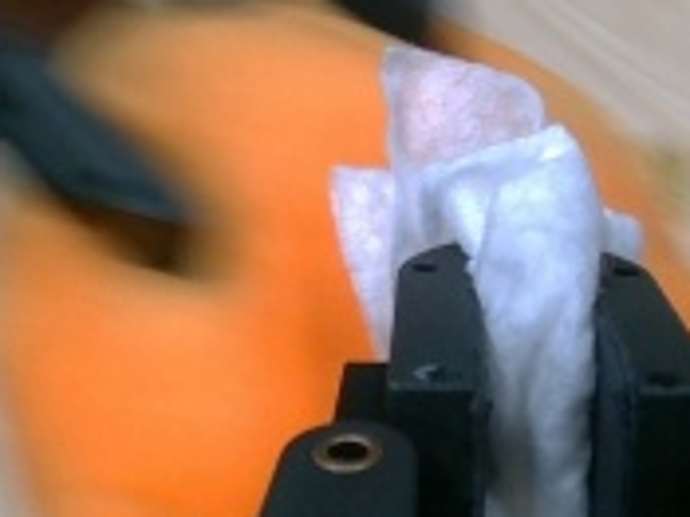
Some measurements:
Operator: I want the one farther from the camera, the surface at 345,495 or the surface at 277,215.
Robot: surface at 277,215
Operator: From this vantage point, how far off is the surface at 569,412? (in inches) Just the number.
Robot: 3.3
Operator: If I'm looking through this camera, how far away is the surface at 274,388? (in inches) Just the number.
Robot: 3.9
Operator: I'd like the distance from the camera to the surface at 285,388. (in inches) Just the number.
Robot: 3.9
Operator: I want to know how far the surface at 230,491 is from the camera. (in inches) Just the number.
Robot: 3.8
